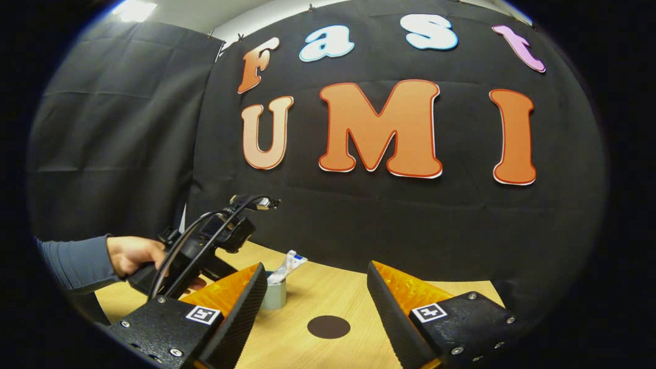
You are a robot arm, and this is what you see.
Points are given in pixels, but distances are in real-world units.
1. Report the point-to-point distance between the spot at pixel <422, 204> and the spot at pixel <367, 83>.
41.9 cm
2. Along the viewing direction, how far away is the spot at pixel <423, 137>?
44.6 cm
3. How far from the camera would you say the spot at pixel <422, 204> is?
47.6 cm
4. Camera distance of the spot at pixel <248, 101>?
75.9 cm
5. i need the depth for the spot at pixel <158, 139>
64.6 cm
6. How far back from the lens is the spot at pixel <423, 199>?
47.4 cm
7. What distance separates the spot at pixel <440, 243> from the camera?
46.2 cm
